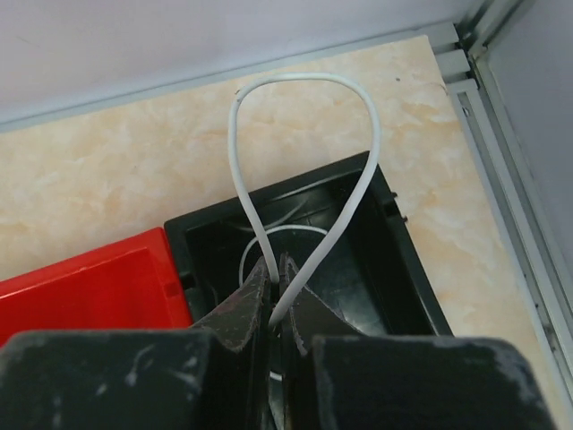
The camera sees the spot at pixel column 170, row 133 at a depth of 280 mm.
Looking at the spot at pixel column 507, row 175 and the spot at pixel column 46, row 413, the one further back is the spot at pixel column 507, row 175.
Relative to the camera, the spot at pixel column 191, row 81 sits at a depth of 291 mm.
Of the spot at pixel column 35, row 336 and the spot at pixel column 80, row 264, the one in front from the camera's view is the spot at pixel column 35, row 336.
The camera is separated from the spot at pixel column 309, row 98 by 283 mm.
